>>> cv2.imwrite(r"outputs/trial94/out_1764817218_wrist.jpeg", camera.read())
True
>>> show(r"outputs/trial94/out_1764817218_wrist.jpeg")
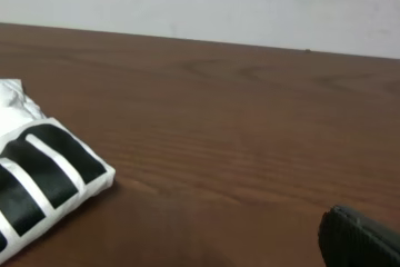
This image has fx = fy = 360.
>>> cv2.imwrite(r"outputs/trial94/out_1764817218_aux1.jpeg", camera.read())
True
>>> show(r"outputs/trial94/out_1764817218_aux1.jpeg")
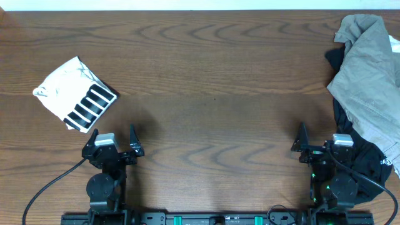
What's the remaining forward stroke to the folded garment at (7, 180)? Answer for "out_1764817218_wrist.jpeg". Roughly 13.7 cm
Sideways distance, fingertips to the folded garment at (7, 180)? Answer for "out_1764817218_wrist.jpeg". 10.6 cm to the left
